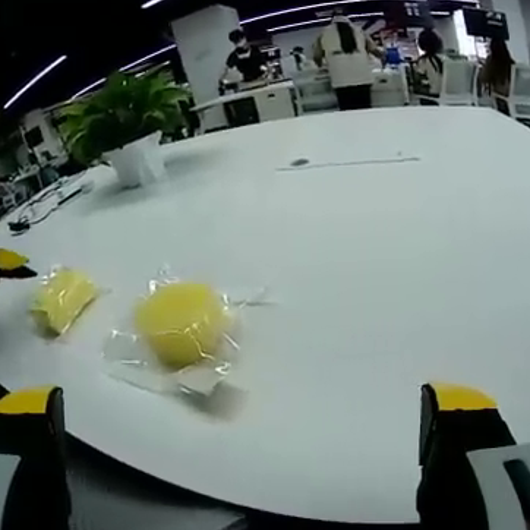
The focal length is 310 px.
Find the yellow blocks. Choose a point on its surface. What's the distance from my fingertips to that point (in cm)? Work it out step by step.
Where the fingertips would meet: pixel (268, 380), depth: about 12.8 cm
Yellow blocks: pixel (182, 322), depth: about 25.2 cm
Ahead = object depth - fingertip depth = 25.2 - 12.8 = 12.4 cm
Right of the fingertips: about -6.2 cm
Down from the fingertips: about 0.2 cm
Distance = sqrt(ahead^2 + right^2 + down^2) = sqrt(12.4^2 + (-6.2)^2 + 0.2^2) = 13.9 cm
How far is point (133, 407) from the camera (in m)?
0.23
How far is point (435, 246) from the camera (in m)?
0.29
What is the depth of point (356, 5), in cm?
412.0
